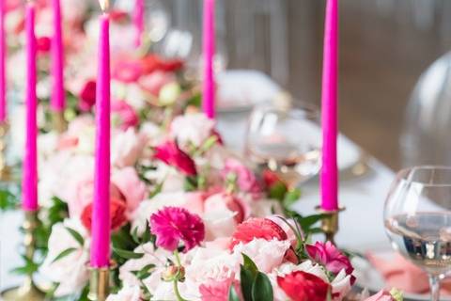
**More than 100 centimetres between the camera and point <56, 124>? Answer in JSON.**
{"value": true}

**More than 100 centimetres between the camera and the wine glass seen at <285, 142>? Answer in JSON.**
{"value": true}

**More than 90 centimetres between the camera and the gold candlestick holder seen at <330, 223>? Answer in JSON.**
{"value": true}

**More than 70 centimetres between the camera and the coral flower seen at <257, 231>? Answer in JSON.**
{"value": true}

